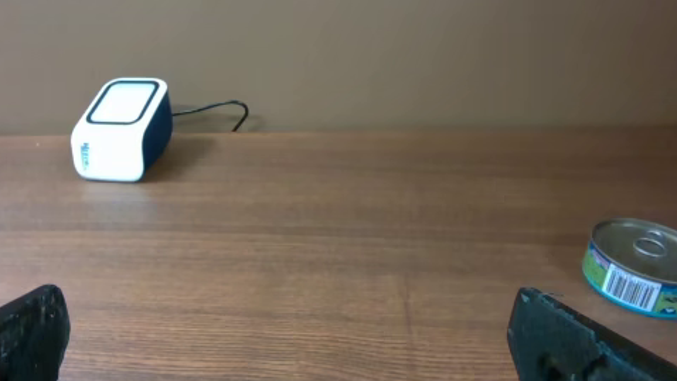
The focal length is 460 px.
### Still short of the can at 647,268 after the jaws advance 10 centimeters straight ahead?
Yes

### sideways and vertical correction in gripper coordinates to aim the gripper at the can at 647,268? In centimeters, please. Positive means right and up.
25.7, -14.9

